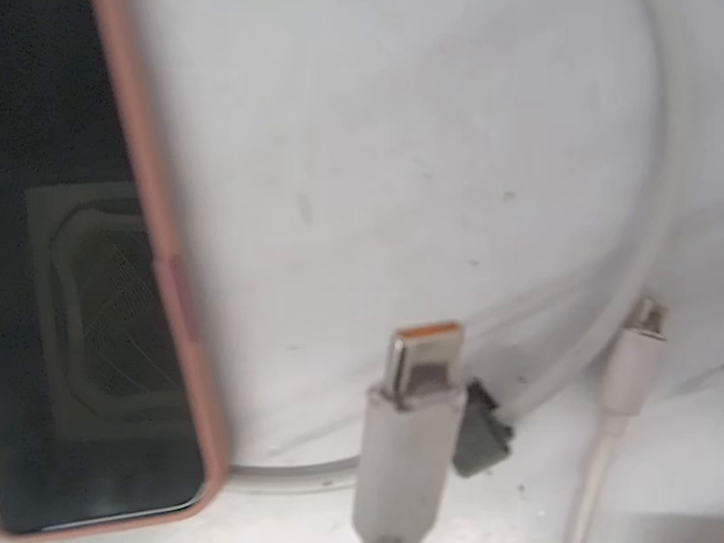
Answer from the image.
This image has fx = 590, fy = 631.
the dark-screened phone seen at [19, 206] to pixel [686, 332] depth separation ... 0.9 inches
viewer distance to pixel [612, 164] ... 5.2 inches
camera range to pixel [480, 359] ... 5.6 inches
measured depth of pixel [672, 518] ... 5.3 inches
camera depth of pixel [266, 212] ... 6.0 inches
